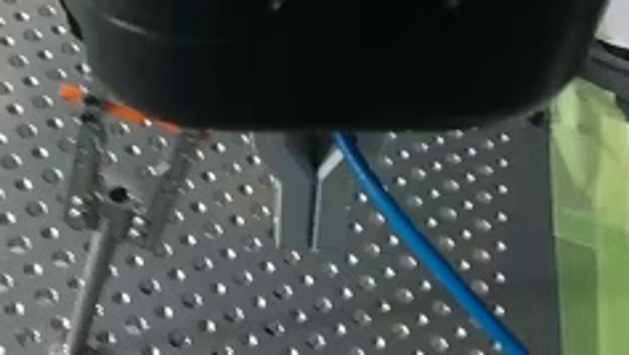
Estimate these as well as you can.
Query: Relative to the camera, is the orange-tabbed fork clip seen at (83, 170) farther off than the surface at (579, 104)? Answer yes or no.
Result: no
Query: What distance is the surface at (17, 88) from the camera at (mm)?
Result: 390 mm
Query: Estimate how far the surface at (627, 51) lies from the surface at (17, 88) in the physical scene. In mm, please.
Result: 412 mm
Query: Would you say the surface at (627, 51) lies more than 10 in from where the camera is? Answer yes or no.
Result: yes
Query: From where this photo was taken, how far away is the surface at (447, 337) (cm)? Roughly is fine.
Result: 39 cm
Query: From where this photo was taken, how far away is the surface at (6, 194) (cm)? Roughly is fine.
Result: 36 cm
